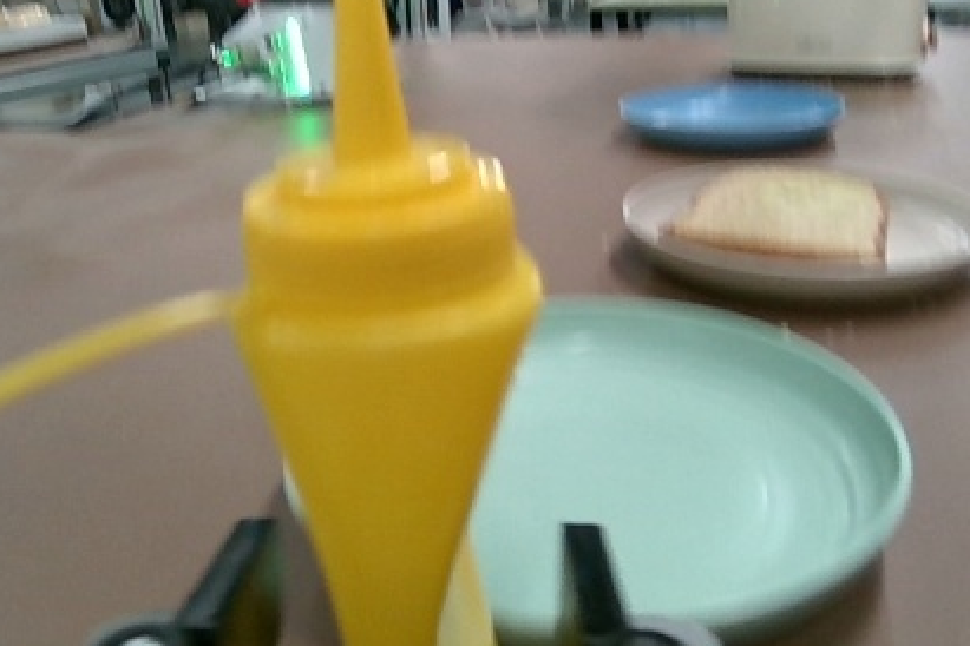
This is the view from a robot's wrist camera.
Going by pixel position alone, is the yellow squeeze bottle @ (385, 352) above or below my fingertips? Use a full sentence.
The yellow squeeze bottle @ (385, 352) appears above the fingertips in the image.
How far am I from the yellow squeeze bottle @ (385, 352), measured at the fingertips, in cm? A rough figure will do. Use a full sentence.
The distance from the fingertips to the yellow squeeze bottle @ (385, 352) is 7 cm.
